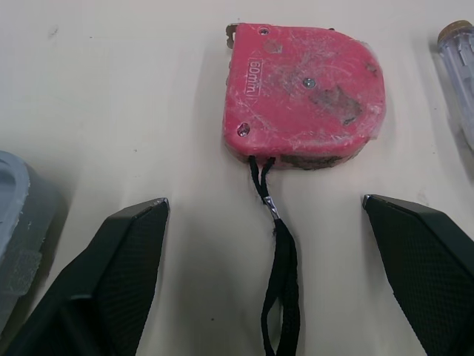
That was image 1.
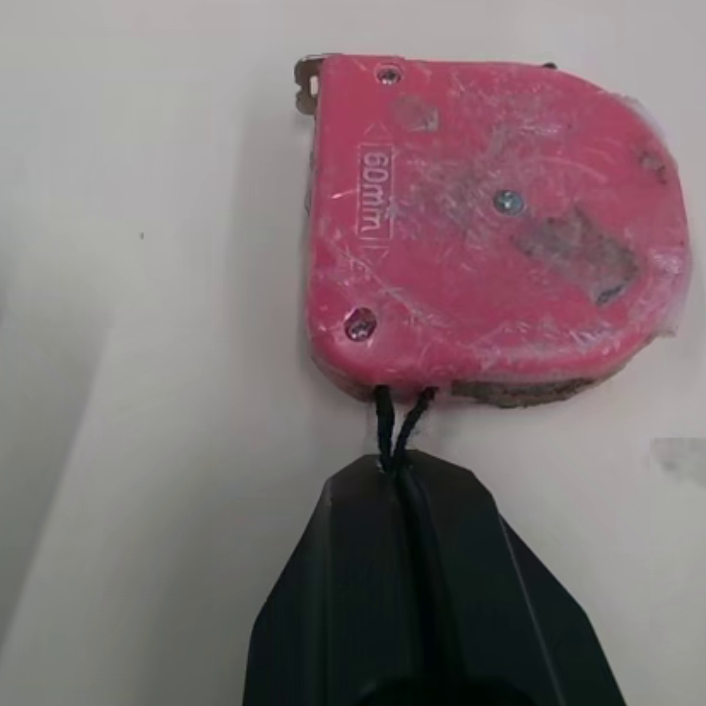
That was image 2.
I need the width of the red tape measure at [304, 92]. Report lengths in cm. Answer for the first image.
5.7
